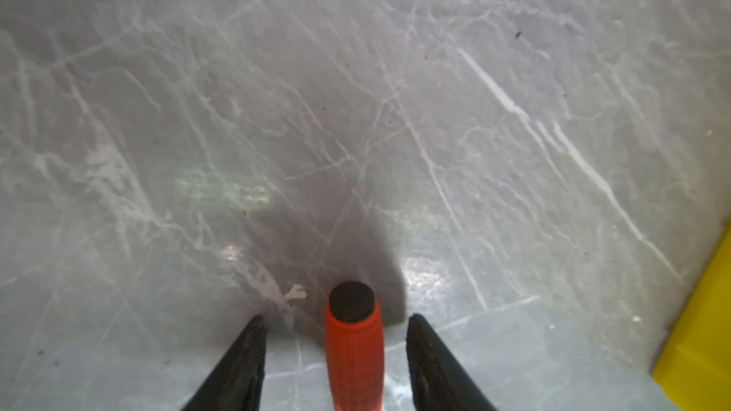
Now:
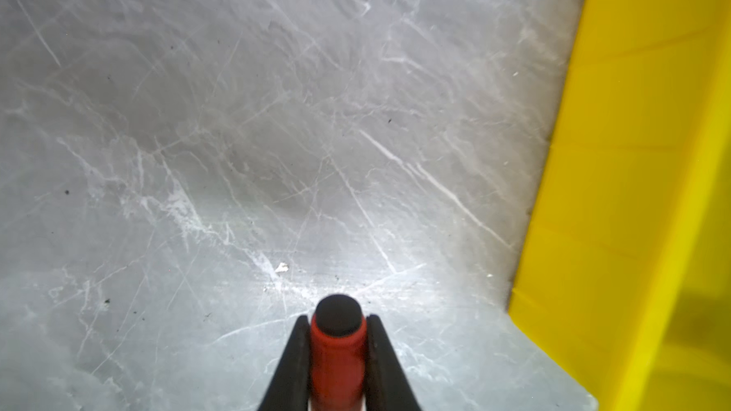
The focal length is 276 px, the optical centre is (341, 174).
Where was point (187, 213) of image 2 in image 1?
[125, 190]
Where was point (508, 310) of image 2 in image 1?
[655, 372]
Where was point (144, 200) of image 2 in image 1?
[41, 159]
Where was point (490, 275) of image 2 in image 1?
[637, 318]
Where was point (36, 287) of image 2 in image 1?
out of view
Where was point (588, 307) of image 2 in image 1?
out of view
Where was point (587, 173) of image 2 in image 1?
out of view
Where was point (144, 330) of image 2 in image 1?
[60, 381]
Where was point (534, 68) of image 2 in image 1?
out of view
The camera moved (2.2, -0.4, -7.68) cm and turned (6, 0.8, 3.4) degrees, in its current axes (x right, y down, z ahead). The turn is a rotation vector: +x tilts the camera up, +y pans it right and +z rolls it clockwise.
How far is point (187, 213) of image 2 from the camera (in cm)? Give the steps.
In image 1: (125, 190)
Lens distortion: small
With the camera's turn undone = (125, 190) rotated by (-6, -0.8, -3.4) degrees = (118, 233)
Shift in x = 118 - 187 = -69 px
Pixels from centre = 118 - 341 = -223 px
Depth = (focal length · move right - pixels from centre · move ahead) / shift = (276 · 2.2 - (-223) · (-7.68)) / (-69) = (607.2 - 1712.64) / (-69) = -1105.44 / (-69) = 16.0 cm
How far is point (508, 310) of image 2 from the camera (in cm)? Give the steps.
In image 1: (655, 372)
Lens distortion: small, but non-square pixels can throw off triangulation
Estimated depth ≈ 18.6 cm
